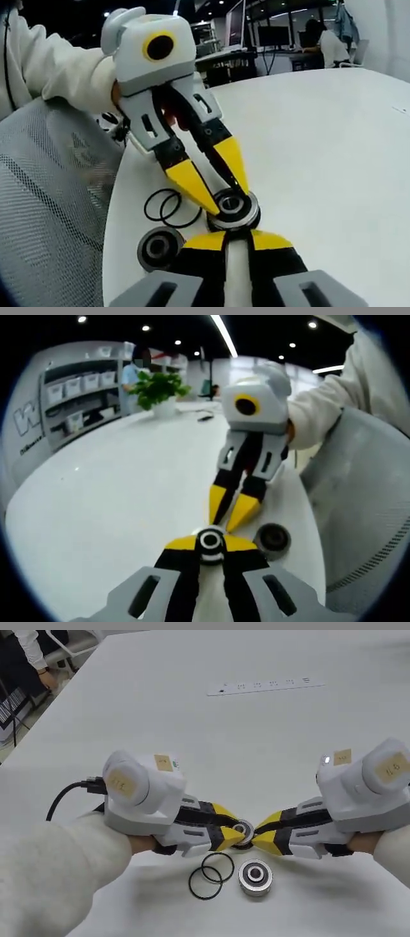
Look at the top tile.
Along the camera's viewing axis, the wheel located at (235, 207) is 0.13 meters out.
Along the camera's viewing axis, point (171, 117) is 0.20 meters out.
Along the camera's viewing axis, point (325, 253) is 0.09 meters out.
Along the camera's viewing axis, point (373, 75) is 0.47 meters out.
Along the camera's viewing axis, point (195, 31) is 3.60 meters out.
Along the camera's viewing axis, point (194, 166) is 0.13 meters out.
